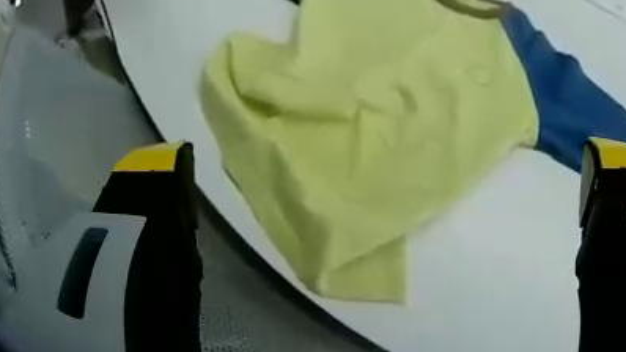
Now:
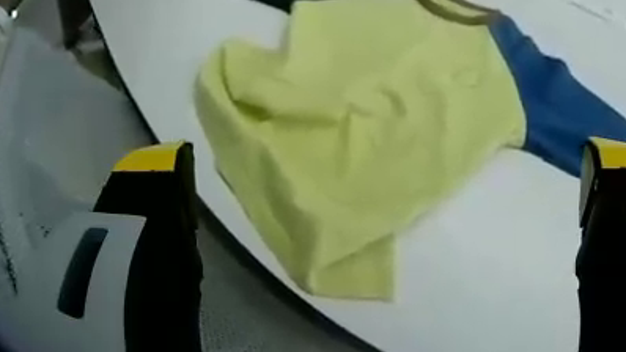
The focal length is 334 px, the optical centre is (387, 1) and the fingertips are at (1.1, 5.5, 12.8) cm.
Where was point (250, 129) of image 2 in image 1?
[258, 126]
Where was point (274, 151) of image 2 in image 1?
[283, 149]
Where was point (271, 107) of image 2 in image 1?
[279, 103]
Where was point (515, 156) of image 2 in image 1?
[528, 155]
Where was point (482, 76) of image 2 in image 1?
[494, 73]
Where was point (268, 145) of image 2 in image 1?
[277, 142]
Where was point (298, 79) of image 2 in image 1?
[306, 74]
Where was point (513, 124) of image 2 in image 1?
[526, 123]
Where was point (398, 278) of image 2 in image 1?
[410, 280]
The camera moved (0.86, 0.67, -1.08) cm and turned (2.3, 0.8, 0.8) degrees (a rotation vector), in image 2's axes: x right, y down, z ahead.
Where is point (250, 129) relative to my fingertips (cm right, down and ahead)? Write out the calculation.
Match in image 1: (258, 126)
Lens distortion: too large to triangulate
Estimated depth ≈ 27.9 cm
Right of the camera ≈ -12.8 cm
Down from the camera ≈ 12.1 cm
Offset = (right, down, depth) - fingertips = (-12.8, 12.1, 27.9) - (1.1, 5.5, 12.8) = (-13.9, 6.6, 15.1) cm
If I closed now, would that point be between the fingertips? no
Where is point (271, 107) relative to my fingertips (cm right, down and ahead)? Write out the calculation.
Match in image 1: (279, 103)
Lens distortion: too large to triangulate
Estimated depth ≈ 30.0 cm
Right of the camera ≈ -11.3 cm
Down from the camera ≈ 10.3 cm
Offset = (right, down, depth) - fingertips = (-11.3, 10.3, 30.0) - (1.1, 5.5, 12.8) = (-12.4, 4.8, 17.2) cm
If I closed now, would that point be between the fingertips? no
